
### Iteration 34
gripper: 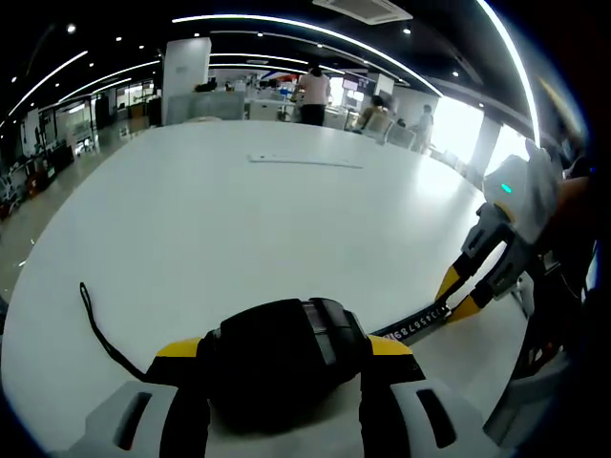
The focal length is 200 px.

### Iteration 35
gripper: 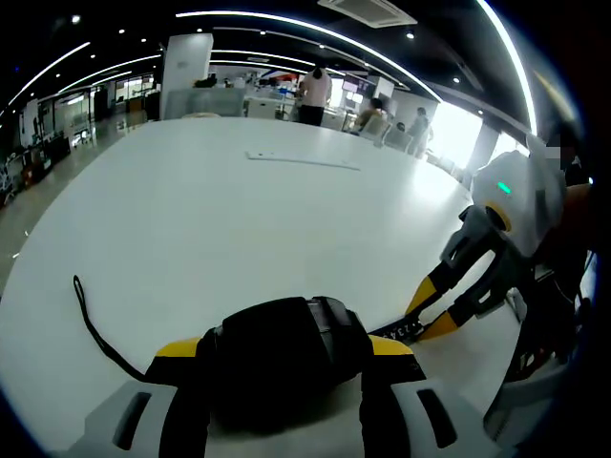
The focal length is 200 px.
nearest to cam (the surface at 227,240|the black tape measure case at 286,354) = black tape measure case at 286,354
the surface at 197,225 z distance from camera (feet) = 0.7
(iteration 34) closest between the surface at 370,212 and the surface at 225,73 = surface at 370,212
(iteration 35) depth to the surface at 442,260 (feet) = 0.5
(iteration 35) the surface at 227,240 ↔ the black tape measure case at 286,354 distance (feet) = 0.6
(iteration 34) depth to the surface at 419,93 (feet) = 12.4
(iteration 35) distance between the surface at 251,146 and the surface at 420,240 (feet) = 1.4
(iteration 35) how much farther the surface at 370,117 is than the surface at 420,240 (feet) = 7.7
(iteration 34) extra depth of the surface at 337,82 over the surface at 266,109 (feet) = 1.9
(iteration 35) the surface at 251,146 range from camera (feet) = 1.5
